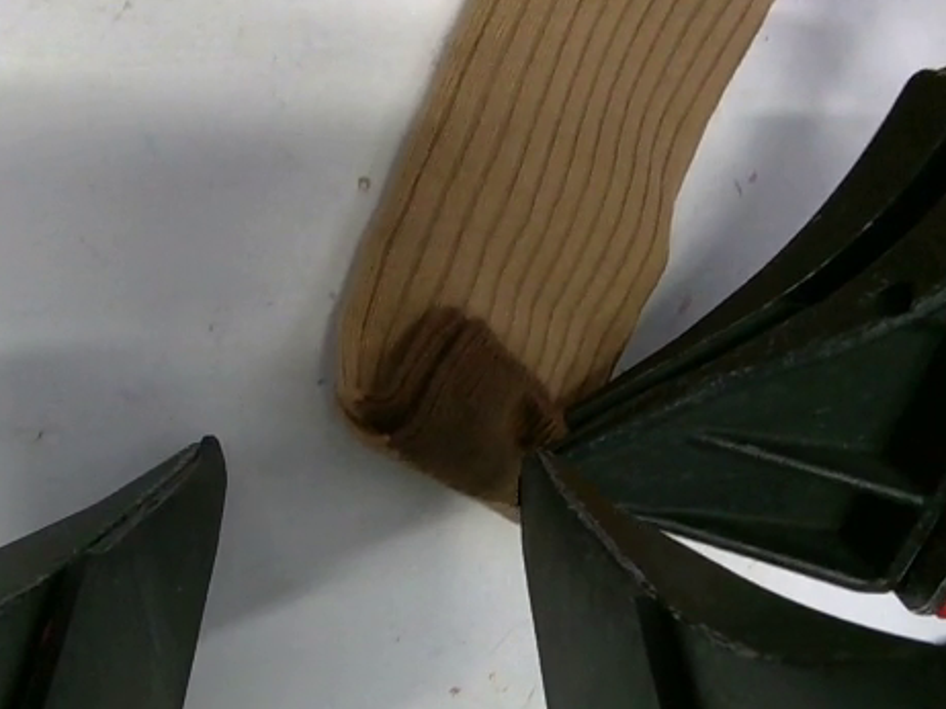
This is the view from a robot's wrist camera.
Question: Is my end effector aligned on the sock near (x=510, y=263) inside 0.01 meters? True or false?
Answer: False.

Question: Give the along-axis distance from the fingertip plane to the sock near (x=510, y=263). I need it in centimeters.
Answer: 4.6 centimeters.

